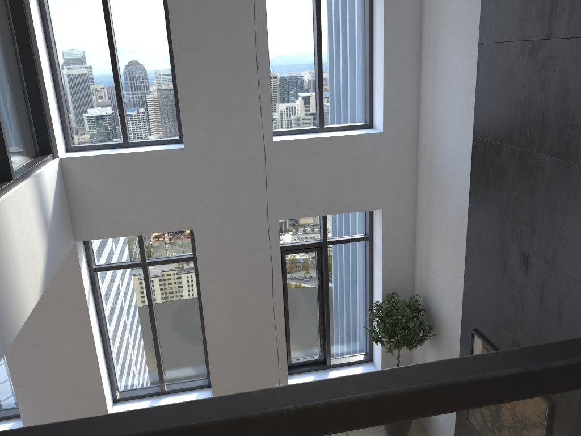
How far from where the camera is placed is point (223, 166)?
5.68 m

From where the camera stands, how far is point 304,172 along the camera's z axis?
588 centimetres

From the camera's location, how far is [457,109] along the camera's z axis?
16.6 ft

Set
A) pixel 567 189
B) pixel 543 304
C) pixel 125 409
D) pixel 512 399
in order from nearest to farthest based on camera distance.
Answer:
pixel 512 399
pixel 567 189
pixel 543 304
pixel 125 409

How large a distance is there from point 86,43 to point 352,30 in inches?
119

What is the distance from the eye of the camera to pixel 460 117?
198 inches

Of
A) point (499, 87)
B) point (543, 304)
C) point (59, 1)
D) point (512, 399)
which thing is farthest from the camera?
point (59, 1)

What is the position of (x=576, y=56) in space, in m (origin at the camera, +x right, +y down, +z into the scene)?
(1.71, -0.96, 3.00)

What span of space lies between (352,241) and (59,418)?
4.29 m

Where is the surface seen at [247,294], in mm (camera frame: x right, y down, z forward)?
(-528, 940, 6196)

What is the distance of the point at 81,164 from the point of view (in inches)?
212

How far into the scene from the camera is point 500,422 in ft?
2.33

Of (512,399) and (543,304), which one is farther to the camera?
(543,304)

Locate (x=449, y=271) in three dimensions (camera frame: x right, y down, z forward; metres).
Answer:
(1.77, 0.60, 5.60)

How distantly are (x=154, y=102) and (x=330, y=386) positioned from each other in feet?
18.4

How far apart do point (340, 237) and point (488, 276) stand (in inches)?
107

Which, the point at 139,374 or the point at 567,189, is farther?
the point at 139,374

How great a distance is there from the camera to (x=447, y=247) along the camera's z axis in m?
5.57

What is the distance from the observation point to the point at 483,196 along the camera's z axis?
4.17 meters

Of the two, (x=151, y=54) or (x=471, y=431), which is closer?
(x=471, y=431)

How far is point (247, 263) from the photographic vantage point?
19.9 feet

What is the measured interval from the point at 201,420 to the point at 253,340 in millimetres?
5964

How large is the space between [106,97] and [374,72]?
3.10m
